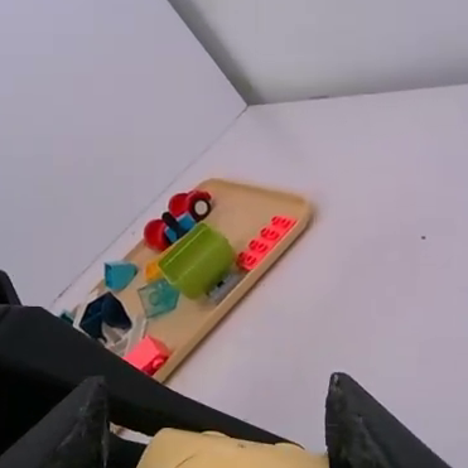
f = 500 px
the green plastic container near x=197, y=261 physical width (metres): 0.06
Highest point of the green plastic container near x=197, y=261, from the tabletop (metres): 0.04
